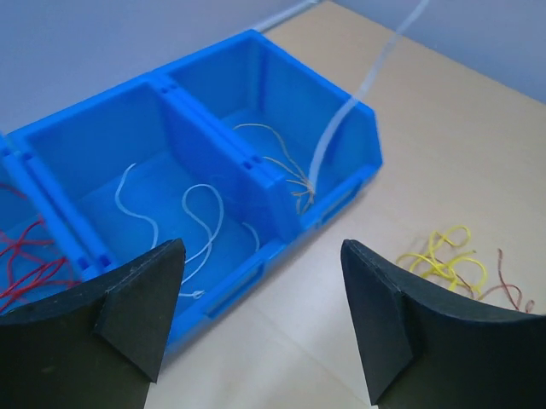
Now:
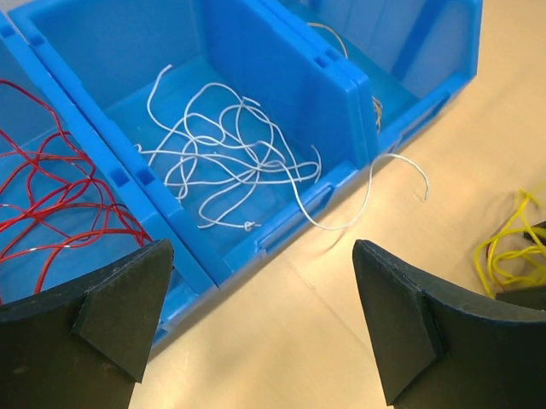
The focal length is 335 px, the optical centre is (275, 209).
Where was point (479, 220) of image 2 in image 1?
hidden
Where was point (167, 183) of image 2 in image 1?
hidden
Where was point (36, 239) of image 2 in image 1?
hidden
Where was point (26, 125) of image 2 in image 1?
[11, 216]
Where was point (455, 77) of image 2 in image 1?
[363, 167]
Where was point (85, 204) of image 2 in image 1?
[57, 282]
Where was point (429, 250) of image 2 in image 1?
hidden
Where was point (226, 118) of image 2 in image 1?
[184, 202]
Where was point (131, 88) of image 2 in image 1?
[104, 180]
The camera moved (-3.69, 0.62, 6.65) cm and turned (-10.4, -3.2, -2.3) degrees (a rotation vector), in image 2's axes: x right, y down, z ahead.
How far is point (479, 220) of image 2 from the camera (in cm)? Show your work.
In image 1: hidden, so can't triangulate
Estimated depth: about 31.5 cm
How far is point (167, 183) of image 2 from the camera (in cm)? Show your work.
In image 1: hidden, so can't triangulate
Estimated depth: about 30.7 cm
